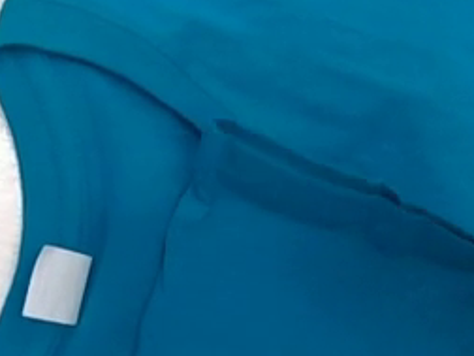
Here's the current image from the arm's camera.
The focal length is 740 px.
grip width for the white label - 1.9 centimeters.
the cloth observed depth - 29.9 centimeters.
